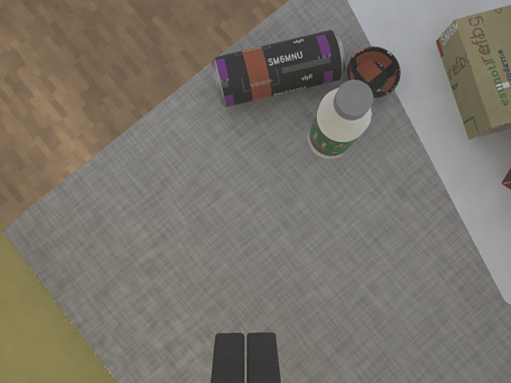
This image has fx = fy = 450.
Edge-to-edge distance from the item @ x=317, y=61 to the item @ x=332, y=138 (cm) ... 3.0 cm
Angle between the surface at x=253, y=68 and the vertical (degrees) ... 82 degrees
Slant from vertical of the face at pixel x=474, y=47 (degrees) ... 90 degrees
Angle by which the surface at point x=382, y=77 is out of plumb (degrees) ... 88 degrees
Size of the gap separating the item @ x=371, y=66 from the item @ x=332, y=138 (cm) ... 3.0 cm
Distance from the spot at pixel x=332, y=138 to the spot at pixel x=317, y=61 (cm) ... 9.4 cm
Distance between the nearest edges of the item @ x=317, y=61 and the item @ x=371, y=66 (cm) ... 0.5 cm
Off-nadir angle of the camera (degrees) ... 7 degrees
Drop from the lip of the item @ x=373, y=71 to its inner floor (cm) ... 1.4 cm
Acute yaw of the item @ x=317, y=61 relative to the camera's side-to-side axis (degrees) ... 14 degrees
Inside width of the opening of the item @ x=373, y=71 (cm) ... 5.4 cm
